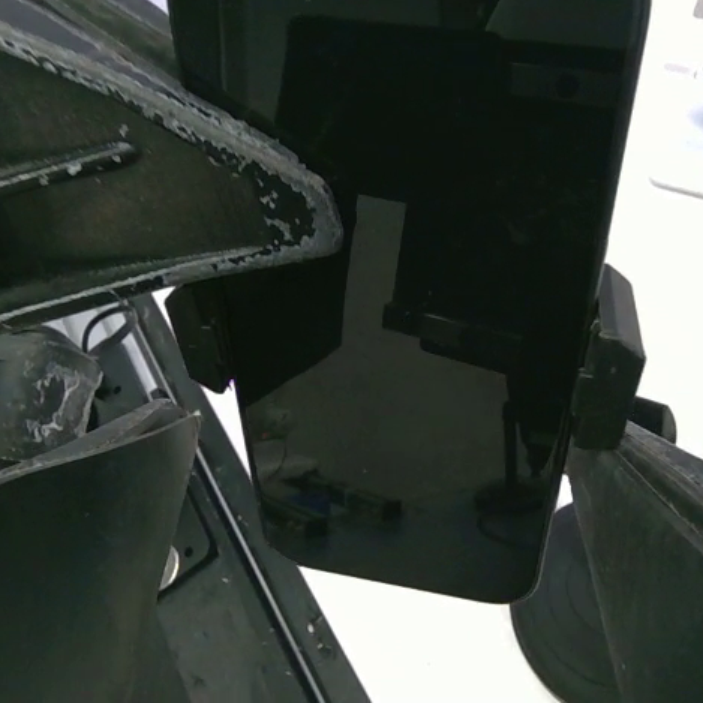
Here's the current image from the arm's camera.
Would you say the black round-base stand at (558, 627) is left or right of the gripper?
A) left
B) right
B

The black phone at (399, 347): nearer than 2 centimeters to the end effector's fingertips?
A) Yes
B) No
B

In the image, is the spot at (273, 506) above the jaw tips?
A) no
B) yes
A

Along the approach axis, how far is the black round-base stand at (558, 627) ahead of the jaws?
1.4 centimeters

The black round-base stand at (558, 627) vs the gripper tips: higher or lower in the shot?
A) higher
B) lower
B

